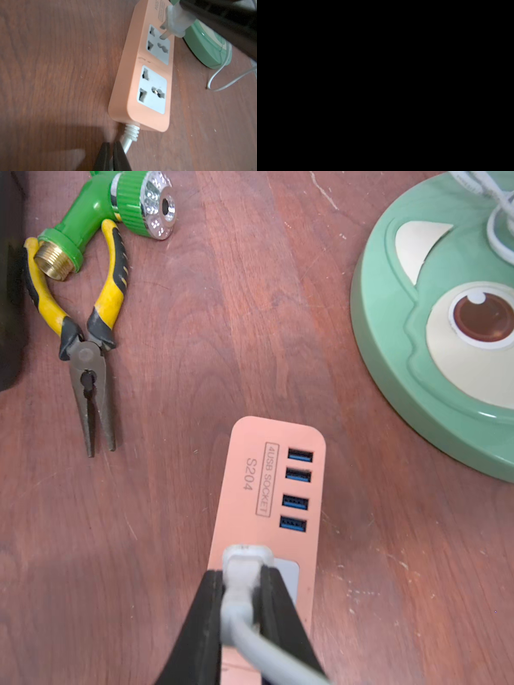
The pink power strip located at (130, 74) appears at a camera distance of 0.10 m.
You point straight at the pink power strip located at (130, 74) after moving 0.01 m to the right and 0.05 m up.
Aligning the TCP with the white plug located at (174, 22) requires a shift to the right.
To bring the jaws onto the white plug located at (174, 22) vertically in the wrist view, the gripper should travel 0.08 m up.
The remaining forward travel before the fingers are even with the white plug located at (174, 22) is 0.05 m.
